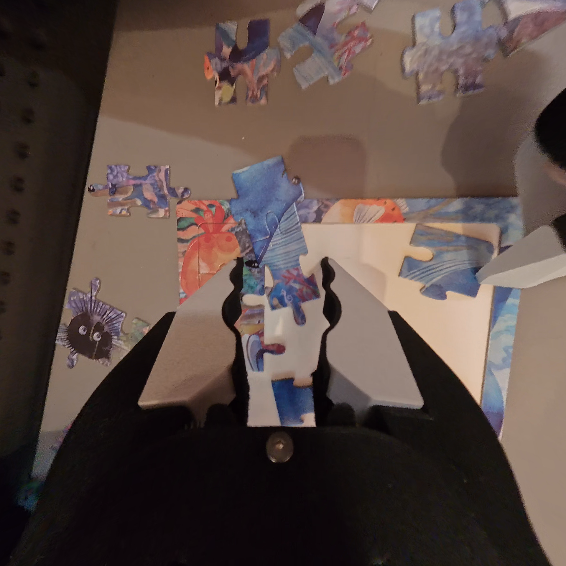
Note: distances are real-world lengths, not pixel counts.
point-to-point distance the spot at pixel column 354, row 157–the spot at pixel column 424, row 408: 14 cm
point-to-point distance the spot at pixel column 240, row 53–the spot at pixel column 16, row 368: 27 cm
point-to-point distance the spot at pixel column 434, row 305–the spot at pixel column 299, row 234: 10 cm
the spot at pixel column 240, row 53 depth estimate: 15 cm
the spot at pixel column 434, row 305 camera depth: 15 cm
